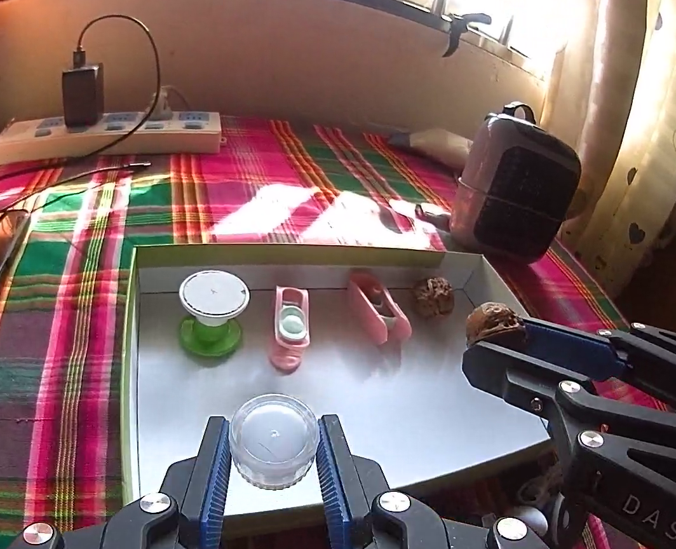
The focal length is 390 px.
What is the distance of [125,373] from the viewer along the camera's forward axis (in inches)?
5.45

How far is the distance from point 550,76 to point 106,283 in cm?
64.6

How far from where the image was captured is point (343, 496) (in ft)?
0.252

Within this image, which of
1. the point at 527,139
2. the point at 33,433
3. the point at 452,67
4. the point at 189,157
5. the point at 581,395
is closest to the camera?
the point at 581,395

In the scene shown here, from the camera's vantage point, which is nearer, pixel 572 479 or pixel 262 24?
pixel 572 479

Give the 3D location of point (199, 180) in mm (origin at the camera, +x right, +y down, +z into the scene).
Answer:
(-118, -85, 321)

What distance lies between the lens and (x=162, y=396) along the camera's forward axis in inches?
6.37

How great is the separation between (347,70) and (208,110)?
20.7 cm

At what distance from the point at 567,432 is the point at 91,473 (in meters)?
0.177

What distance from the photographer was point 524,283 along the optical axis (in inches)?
13.80

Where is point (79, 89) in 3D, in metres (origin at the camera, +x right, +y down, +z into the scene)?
(-0.246, -0.200, 0.300)

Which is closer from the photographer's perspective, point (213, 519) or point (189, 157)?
point (213, 519)

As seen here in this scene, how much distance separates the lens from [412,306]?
26.4cm

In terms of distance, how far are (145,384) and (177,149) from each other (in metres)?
0.277

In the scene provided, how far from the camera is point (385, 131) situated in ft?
1.933

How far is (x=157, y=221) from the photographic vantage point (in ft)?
0.867

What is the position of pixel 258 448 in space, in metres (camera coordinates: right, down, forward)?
(-0.022, 0.049, 0.101)

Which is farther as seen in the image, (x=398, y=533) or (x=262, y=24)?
(x=262, y=24)

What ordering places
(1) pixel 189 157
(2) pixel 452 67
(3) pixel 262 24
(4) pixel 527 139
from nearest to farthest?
(4) pixel 527 139
(1) pixel 189 157
(3) pixel 262 24
(2) pixel 452 67

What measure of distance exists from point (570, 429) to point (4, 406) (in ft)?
0.757

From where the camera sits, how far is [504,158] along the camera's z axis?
298mm

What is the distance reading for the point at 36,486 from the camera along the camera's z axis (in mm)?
109

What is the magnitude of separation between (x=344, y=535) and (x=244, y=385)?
4.93 inches
